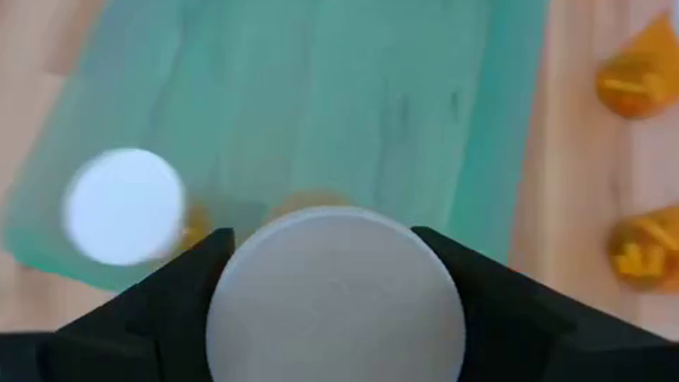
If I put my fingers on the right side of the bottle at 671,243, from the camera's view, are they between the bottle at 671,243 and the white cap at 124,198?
no

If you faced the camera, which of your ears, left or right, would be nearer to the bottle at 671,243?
left

